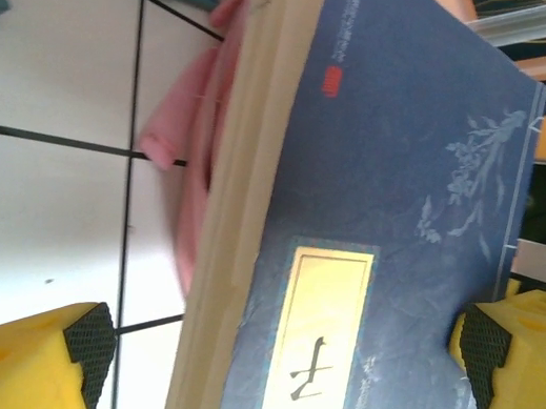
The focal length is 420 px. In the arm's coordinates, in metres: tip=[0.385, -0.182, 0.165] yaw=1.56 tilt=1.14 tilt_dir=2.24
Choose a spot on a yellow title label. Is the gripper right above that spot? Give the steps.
Yellow title label: at (315, 327)
Spot straight below the gripper: (267, 320)
Error right in the image ≈ 0.015 m
Error up in the image ≈ -0.004 m
Image right, in the arm's axes = (cos(yaw), sin(yaw)) = (cos(1.56), sin(1.56)) = (0.011, 1.000)
Image up, in the arm's axes = (-sin(yaw), cos(yaw)) = (-1.000, 0.011)
Move = error right * image right + error up * image up = 0.015 * (0.011, 1.000) + (-0.004) * (-1.000, 0.011) = (0.004, 0.015) m
New position = tip + move = (0.385, -0.182) + (0.004, 0.015) = (0.389, -0.167) m
Length of the move = sqrt(0.004^2 + 0.015^2) = 0.016 m
Lined up (within 0.02 m)? 0.016 < 0.02, so yes
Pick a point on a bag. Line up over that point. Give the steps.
Bag: at (183, 117)
Spot straight below the gripper: (267, 320)
Error right in the image ≈ 0.109 m, after correcting for the viewing angle (in raw pixels, the point is left of the landing spot)
Error up in the image ≈ 0.096 m
Image right, in the arm's axes = (cos(yaw), sin(yaw)) = (cos(1.56), sin(1.56)) = (0.011, 1.000)
Image up, in the arm's axes = (-sin(yaw), cos(yaw)) = (-1.000, 0.011)
Move = error right * image right + error up * image up = 0.109 * (0.011, 1.000) + 0.096 * (-1.000, 0.011) = (-0.095, 0.110) m
New position = tip + move = (0.385, -0.182) + (-0.095, 0.110) = (0.290, -0.072) m
Length of the move = sqrt((-0.095)^2 + 0.110^2) = 0.145 m
Lined up already (within 0.02 m)? 0.145 >= 0.02, so no
